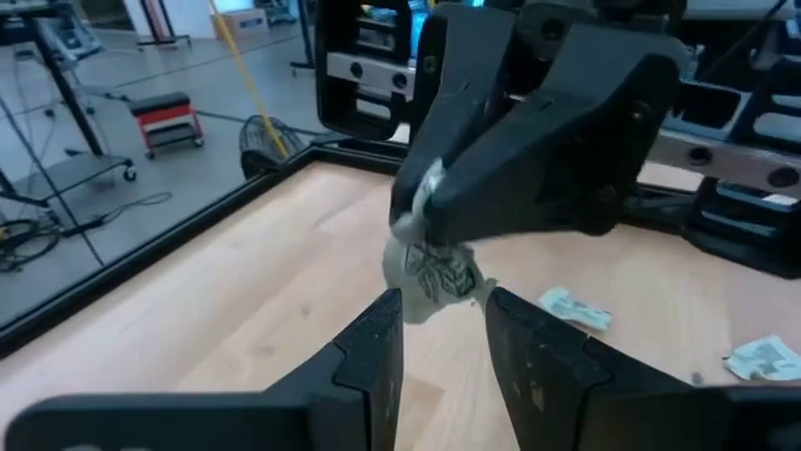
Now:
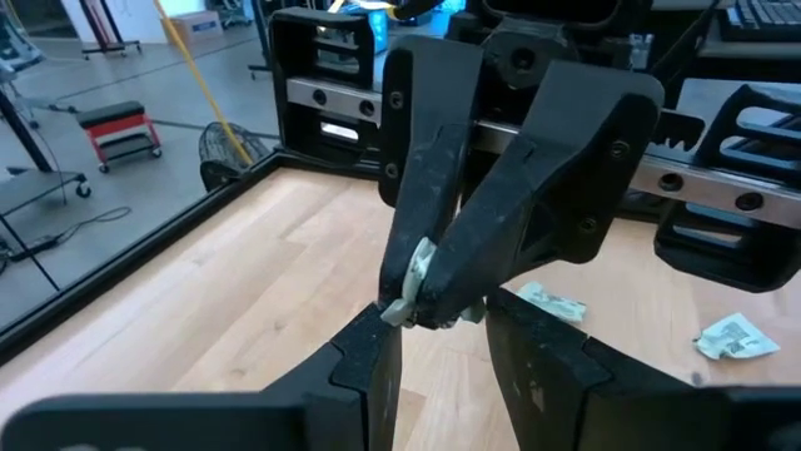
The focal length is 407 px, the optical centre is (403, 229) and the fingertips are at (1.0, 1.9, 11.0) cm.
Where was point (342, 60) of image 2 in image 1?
[381, 39]
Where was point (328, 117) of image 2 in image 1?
[364, 94]
